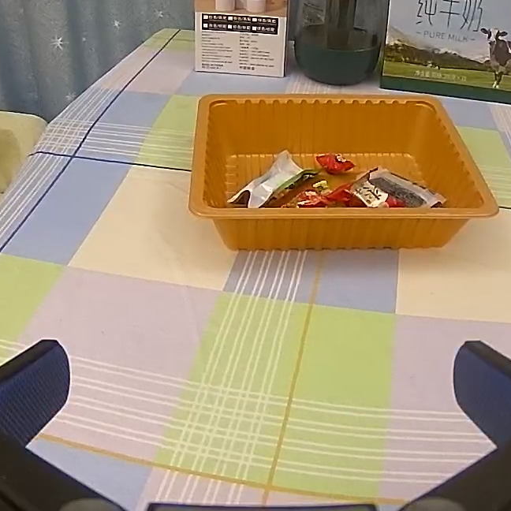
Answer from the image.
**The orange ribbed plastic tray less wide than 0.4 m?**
yep

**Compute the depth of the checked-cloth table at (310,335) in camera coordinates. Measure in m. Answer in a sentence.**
Along the camera's viewing axis, the checked-cloth table is 0.461 m out.

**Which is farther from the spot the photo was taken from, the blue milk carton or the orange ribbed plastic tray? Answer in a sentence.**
From the camera's viewpoint, the farther of the blue milk carton and the orange ribbed plastic tray is the blue milk carton.

